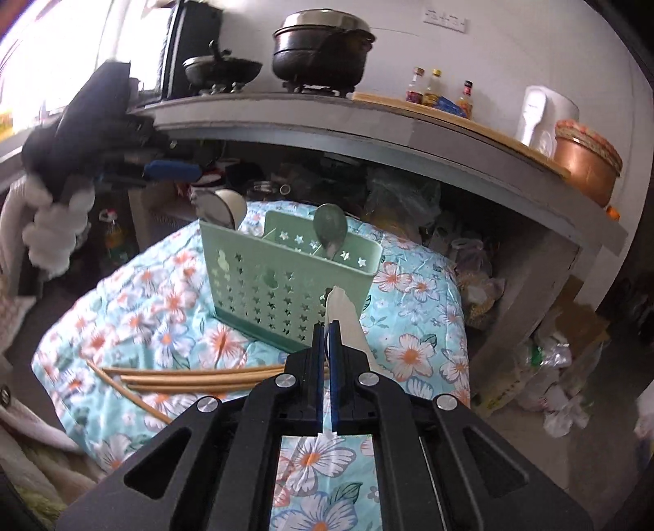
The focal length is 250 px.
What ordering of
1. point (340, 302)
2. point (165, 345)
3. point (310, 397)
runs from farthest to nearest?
point (165, 345), point (340, 302), point (310, 397)

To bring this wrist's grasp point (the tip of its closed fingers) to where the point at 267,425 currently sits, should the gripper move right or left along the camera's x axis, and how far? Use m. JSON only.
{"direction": "left", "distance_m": 0.017}

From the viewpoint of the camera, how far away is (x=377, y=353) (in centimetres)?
29.6

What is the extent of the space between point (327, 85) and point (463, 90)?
0.54 metres

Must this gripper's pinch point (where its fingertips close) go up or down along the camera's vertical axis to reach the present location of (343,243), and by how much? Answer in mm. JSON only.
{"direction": "up", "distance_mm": 63}

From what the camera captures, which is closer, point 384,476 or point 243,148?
point 384,476

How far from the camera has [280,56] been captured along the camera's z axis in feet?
1.58

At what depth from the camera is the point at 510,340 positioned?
553 millimetres

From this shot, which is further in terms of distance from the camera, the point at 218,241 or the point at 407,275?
the point at 407,275

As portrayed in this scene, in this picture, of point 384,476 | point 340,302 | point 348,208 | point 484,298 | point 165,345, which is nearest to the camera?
point 384,476

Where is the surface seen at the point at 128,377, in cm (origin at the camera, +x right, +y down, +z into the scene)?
(-21.3, 11.8, 19.4)

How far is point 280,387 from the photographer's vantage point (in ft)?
0.25

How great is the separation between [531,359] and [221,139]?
1.11m

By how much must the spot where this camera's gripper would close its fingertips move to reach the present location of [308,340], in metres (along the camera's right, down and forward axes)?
(-0.018, 0.042, 0.140)

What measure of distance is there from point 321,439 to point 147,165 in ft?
1.02

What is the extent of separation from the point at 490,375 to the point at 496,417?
233mm

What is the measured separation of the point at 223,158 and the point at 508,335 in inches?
55.52

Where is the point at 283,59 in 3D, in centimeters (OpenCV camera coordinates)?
(-10.6, -55.3, 48.1)

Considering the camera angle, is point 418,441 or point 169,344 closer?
point 418,441

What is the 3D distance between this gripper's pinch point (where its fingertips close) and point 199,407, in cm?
7.7

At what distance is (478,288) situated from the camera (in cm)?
56.3

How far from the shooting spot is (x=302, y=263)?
0.21 meters

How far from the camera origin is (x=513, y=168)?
0.33m

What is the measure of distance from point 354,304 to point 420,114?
14.07 inches

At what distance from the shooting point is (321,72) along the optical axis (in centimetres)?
49.6

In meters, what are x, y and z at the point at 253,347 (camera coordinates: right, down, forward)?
(-0.081, 0.089, 0.270)

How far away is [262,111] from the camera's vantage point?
44.1cm
